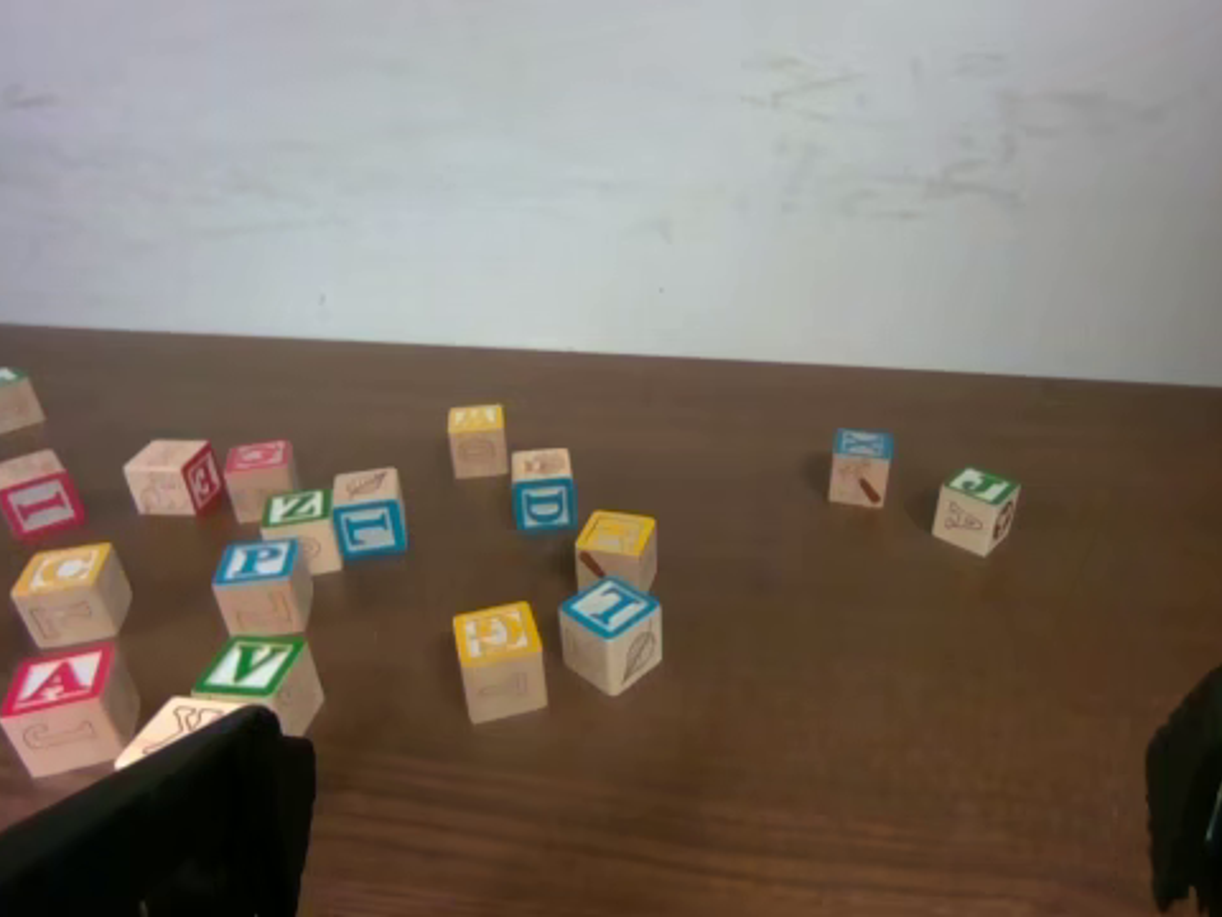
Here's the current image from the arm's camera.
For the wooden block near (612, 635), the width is 4.6 centimeters.
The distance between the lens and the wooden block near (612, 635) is 32.2 centimeters.
